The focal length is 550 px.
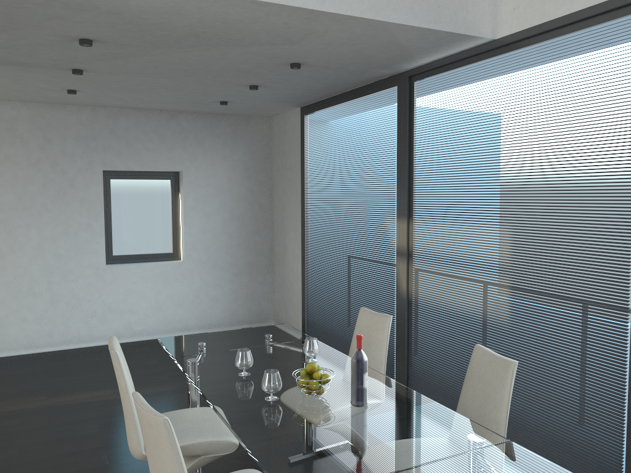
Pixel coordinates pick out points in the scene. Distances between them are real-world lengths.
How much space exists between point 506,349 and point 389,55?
86.3 inches

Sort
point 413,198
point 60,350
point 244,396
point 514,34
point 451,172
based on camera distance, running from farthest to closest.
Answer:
point 60,350, point 413,198, point 451,172, point 514,34, point 244,396

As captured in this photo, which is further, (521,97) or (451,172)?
(451,172)

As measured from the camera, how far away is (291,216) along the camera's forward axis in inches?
258

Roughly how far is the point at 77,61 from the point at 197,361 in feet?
8.11

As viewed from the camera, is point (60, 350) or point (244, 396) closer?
point (244, 396)

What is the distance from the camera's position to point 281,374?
294 centimetres

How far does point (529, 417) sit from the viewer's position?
3398mm

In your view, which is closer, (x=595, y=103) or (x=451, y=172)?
(x=595, y=103)

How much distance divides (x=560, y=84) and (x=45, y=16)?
2935 millimetres

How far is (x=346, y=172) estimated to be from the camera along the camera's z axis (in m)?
5.37

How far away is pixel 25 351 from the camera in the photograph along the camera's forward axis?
19.4ft

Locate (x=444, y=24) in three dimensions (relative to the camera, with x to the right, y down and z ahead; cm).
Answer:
(79, -130, 335)

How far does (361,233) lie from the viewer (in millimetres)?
5154

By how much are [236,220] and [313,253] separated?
1344 mm

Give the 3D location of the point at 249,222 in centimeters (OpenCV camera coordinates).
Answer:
(-84, -19, 698)

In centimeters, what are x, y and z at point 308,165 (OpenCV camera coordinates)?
(-8, -79, 612)

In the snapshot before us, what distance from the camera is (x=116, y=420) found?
4.15 meters

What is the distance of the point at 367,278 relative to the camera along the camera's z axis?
5.08m

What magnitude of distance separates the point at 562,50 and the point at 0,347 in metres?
5.92

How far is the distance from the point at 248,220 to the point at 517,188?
162 inches

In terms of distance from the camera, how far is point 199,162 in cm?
664

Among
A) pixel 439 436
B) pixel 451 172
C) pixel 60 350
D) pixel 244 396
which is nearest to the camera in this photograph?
pixel 439 436
